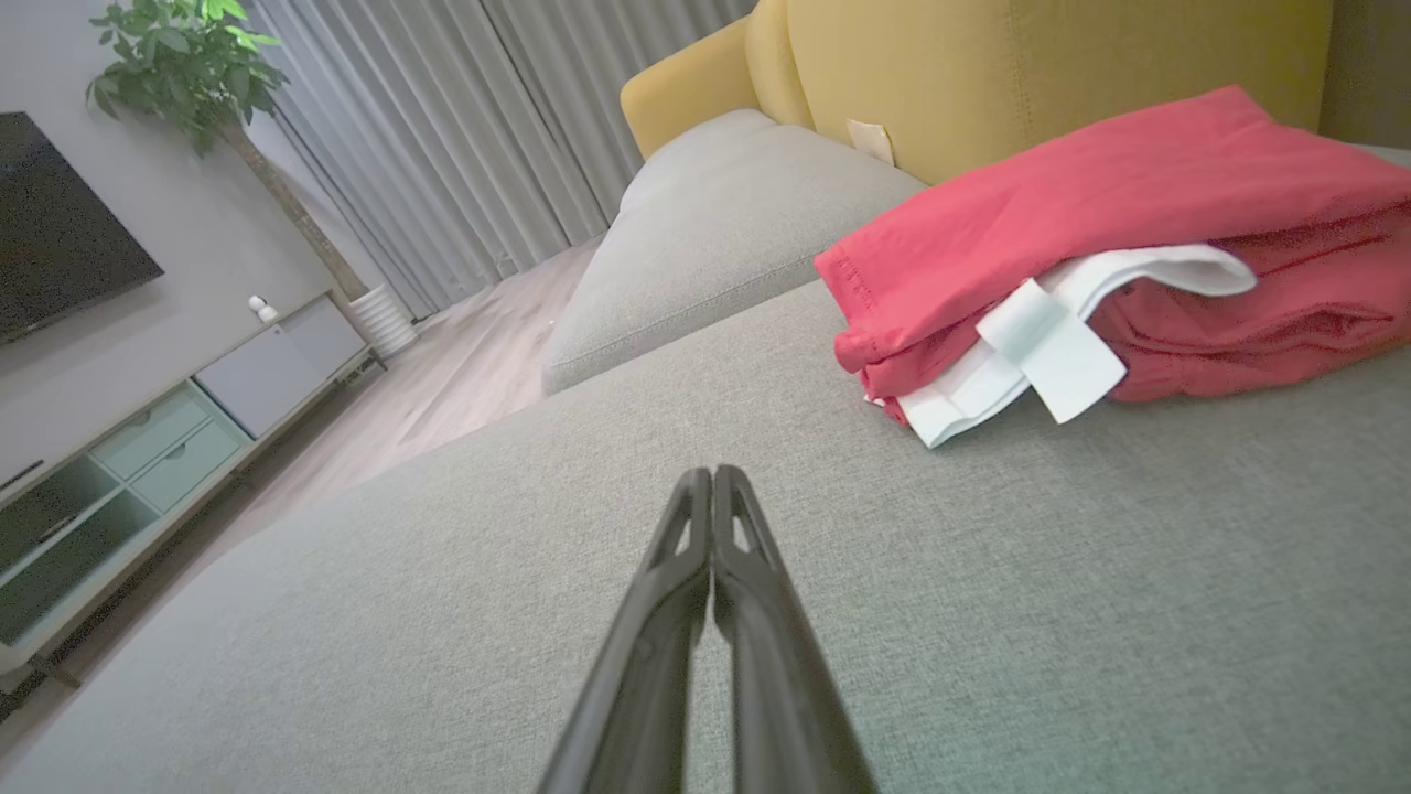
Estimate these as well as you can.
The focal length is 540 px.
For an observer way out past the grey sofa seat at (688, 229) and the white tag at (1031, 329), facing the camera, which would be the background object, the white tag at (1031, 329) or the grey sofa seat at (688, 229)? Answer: the white tag
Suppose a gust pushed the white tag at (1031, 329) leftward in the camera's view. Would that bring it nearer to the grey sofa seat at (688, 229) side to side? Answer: yes
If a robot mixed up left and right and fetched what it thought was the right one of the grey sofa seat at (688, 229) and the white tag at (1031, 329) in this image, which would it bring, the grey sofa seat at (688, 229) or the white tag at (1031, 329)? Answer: the grey sofa seat
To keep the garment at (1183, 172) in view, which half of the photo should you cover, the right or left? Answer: left
